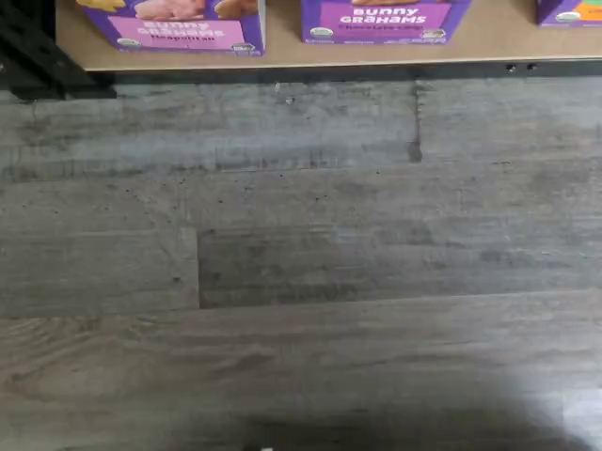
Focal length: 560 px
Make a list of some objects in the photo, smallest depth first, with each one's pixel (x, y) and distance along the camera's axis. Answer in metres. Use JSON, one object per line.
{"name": "purple bunny grahams box", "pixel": [231, 26], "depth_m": 0.474}
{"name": "purple bunny grahams box", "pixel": [331, 22], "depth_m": 0.491}

